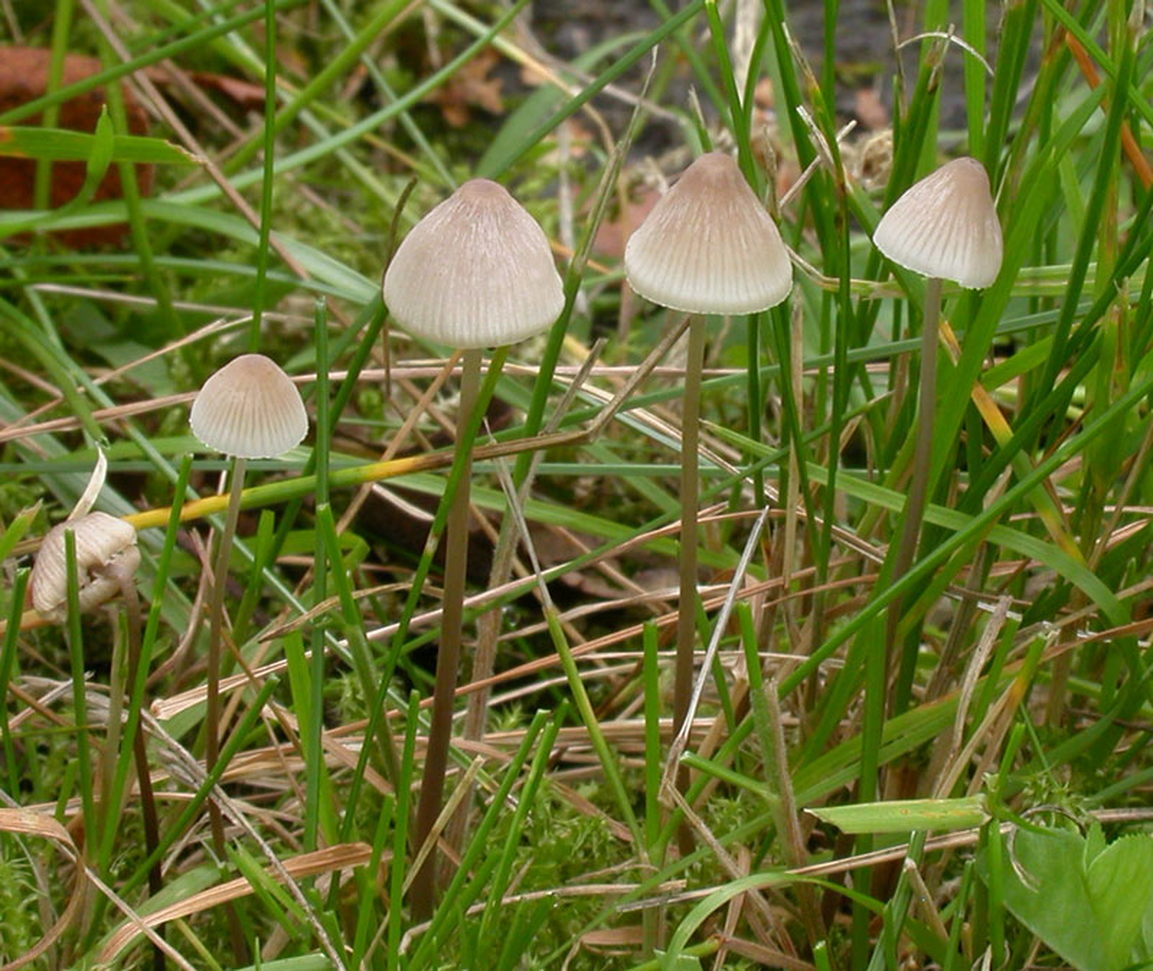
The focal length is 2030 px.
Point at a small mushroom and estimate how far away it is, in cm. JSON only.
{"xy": [469, 311], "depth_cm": 20.7}
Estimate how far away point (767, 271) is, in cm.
21.3
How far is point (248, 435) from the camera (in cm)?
23.6
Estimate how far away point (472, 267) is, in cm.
20.9
